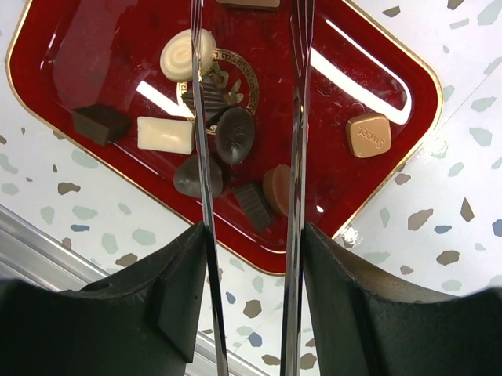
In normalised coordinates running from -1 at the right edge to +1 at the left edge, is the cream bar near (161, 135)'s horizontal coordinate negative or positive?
Positive.
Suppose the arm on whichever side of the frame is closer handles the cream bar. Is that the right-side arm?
No.
